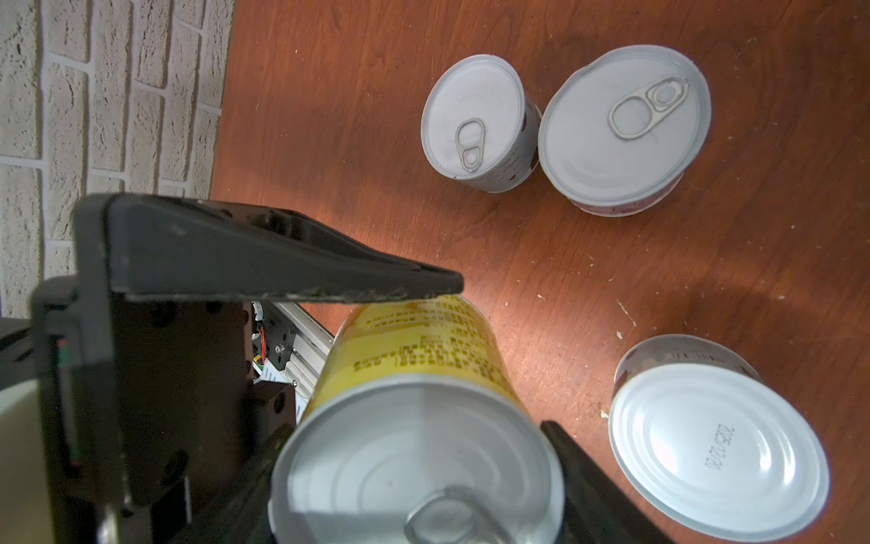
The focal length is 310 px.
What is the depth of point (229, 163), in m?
0.538
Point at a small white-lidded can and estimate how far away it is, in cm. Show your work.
Location: (626, 116)
Edges: (564, 84), (685, 169)
Apparent span = sqrt((685 - 564)**2 + (169 - 84)**2) = 148 px
True span ~ 7.4 cm
Depth = focal length * true span / apparent span = 310 * 7.4 / 148 = 15.5 cm
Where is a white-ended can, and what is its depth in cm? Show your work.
Location: (720, 454)
Edges: (653, 505), (768, 387)
Apparent span = sqrt((768 - 653)**2 + (505 - 387)**2) = 165 px
True span ~ 7.4 cm
Depth = focal length * true span / apparent span = 310 * 7.4 / 165 = 13.9 cm
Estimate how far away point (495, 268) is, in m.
0.263
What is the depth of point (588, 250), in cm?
22.1
